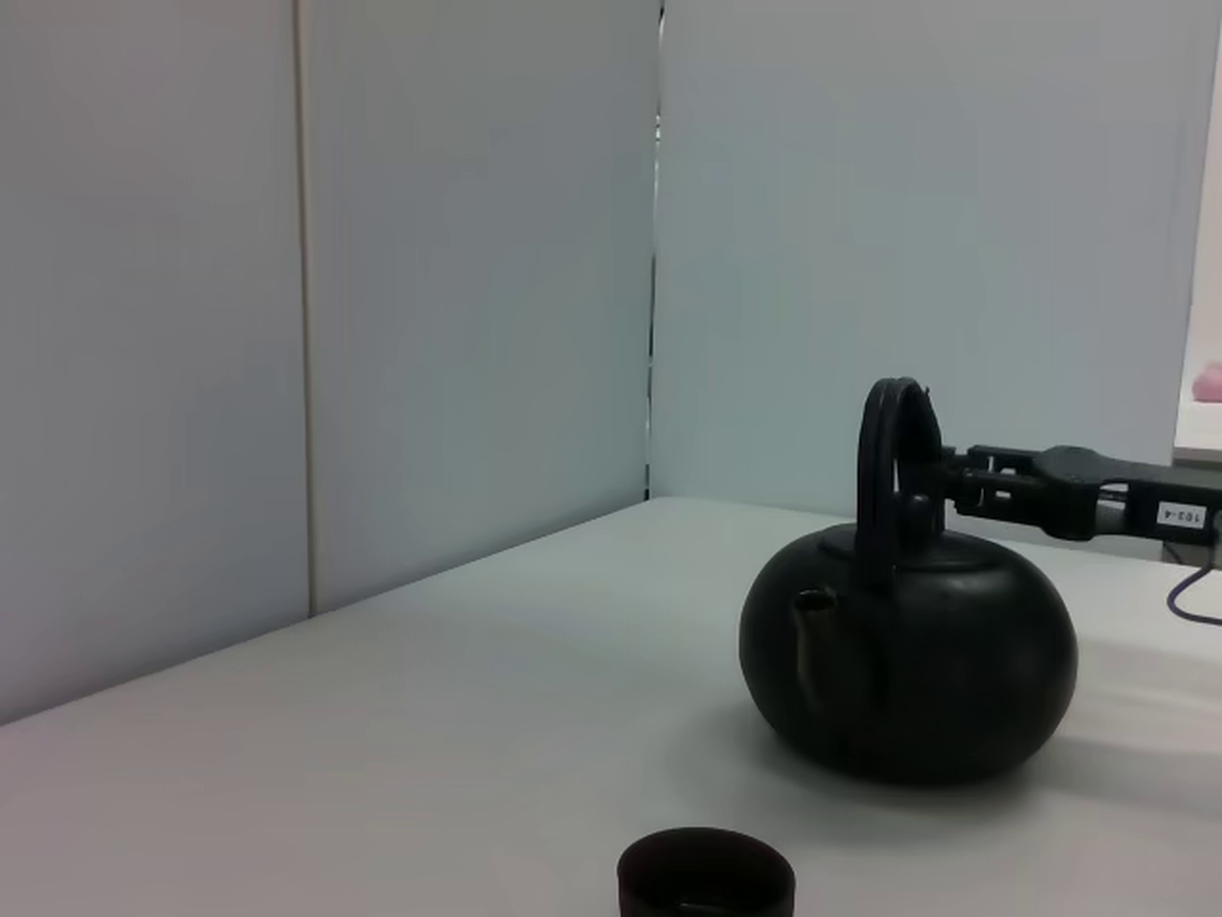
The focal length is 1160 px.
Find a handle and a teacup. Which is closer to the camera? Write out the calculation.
Handle: pixel (890, 459), depth ≈ 44.0 cm
Teacup: pixel (705, 883), depth ≈ 34.2 cm
Compare the depths: 34.2 < 44.0
Closer: teacup
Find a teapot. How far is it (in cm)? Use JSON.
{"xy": [909, 656], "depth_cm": 42.3}
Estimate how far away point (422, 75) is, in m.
0.692
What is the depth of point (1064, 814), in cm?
43.7
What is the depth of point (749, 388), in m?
0.965
